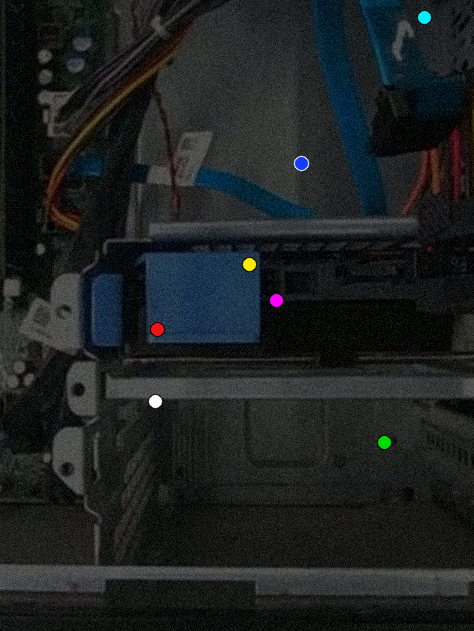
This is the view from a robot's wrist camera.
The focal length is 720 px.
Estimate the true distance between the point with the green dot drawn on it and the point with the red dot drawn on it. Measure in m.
Around 0.182 meters.
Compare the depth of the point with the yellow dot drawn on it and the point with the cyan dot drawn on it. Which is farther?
The point with the cyan dot drawn on it is deeper.
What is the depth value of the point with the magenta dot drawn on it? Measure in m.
It's 0.169 meters away.
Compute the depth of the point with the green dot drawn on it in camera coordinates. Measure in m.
Somewhere near 0.317 meters.
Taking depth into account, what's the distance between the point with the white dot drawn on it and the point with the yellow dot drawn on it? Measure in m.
It comes to 0.161 meters.
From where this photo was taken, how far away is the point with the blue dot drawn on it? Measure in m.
0.324 meters or so.
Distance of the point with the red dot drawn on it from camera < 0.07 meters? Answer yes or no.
No.
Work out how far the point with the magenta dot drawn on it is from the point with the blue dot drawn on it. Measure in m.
About 0.170 meters apart.
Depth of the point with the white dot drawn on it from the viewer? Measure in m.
Around 0.312 meters.
